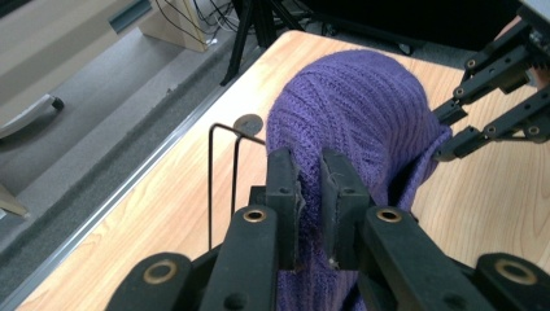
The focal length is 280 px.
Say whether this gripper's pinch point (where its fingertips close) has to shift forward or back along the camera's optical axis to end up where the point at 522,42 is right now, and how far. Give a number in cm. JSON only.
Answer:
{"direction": "forward", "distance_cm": 8.1}

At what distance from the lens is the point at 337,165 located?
0.090 meters

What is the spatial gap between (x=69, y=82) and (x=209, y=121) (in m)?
1.622

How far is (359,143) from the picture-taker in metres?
0.117

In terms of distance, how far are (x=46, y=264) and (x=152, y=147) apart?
1.861 ft

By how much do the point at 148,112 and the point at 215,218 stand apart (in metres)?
1.177

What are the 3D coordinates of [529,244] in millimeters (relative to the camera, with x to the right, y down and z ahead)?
(266, 93, 292)

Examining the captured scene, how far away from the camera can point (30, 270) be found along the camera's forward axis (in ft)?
3.326

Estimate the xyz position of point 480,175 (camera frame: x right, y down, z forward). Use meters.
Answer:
(0.250, 0.024, 0.341)

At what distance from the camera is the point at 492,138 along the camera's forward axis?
19.7cm

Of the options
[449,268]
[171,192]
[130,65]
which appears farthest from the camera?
[130,65]

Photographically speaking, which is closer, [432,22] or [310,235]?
[310,235]

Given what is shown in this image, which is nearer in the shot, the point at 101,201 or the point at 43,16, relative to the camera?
the point at 43,16

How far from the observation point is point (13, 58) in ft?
3.101

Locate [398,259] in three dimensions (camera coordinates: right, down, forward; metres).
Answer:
(0.024, 0.020, 0.055)

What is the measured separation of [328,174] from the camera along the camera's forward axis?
8.6 centimetres

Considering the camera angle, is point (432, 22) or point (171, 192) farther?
point (432, 22)

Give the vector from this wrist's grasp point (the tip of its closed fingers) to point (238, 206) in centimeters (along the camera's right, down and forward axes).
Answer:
(-5.8, 5.9, 25.6)

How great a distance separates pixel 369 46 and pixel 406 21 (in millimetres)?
233

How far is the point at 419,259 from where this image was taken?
0.055 m

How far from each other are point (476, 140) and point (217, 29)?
1.722 m

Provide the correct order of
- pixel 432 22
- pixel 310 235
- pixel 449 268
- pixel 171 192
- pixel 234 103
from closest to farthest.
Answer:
pixel 449 268
pixel 310 235
pixel 171 192
pixel 234 103
pixel 432 22

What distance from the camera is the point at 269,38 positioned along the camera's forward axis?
150.8 centimetres

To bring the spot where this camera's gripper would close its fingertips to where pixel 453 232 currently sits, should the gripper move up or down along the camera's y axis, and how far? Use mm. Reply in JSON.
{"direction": "down", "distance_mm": 78}

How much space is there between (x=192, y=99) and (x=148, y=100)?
23.8 centimetres

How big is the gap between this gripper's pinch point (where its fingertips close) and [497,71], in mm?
185

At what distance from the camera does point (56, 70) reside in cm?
105.8
